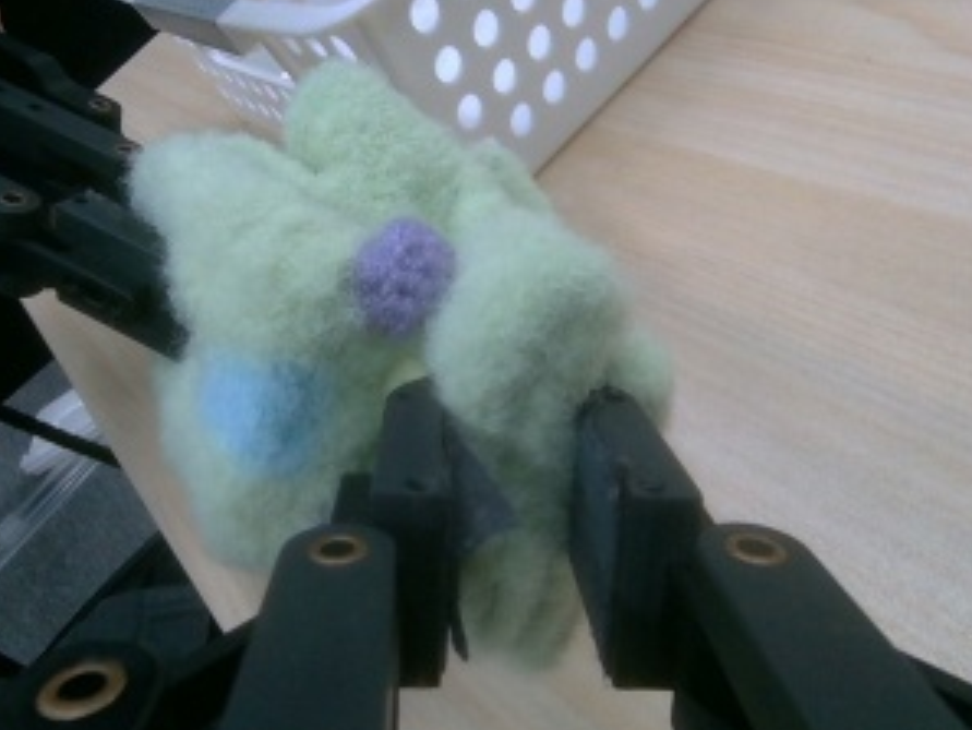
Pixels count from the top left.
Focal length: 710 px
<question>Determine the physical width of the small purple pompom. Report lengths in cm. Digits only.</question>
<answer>1.2</answer>
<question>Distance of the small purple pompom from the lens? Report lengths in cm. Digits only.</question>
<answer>9.0</answer>
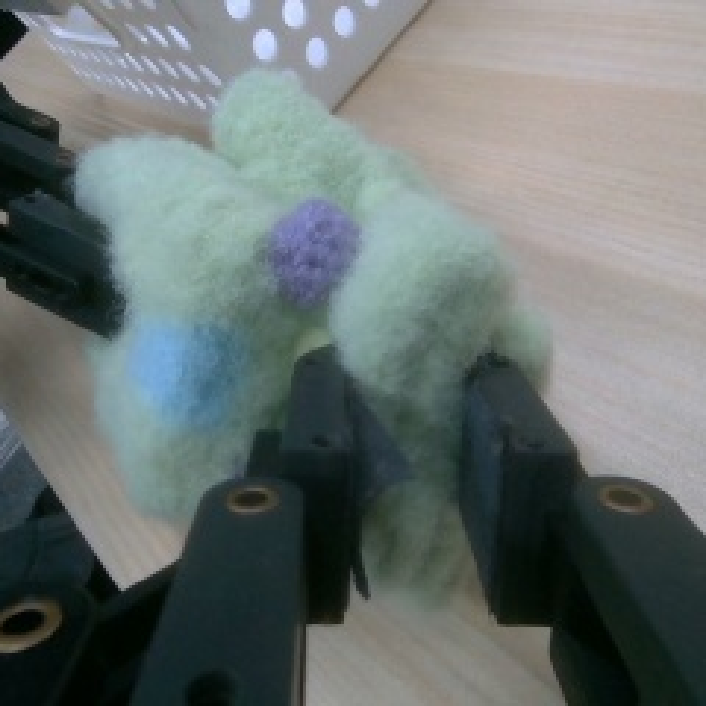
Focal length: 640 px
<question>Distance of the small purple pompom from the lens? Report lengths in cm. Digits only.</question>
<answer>9.0</answer>
